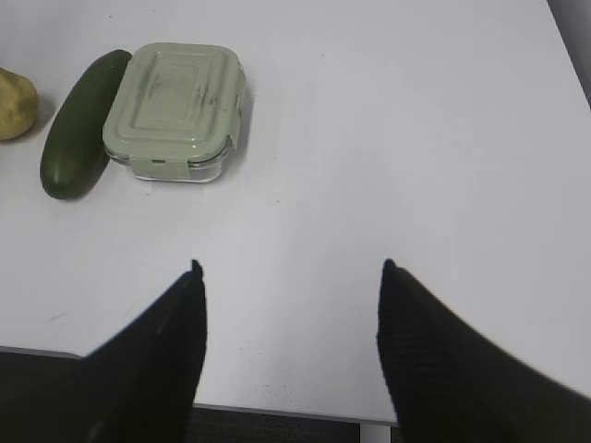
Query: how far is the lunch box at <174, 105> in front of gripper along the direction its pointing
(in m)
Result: Roughly 0.287 metres.
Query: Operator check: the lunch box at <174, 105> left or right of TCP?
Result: My answer: left.
